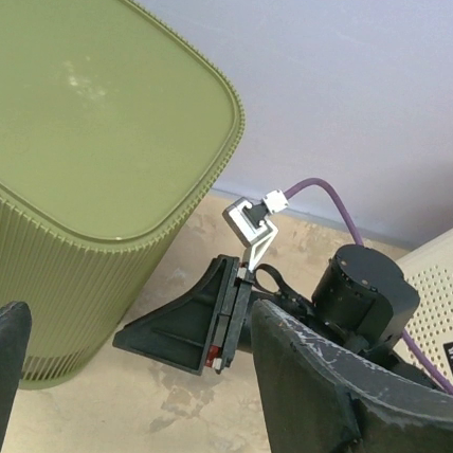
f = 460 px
1. Is the large container at (60, 119) located at the right of the gripper, in this picture? Answer yes or no.
No.
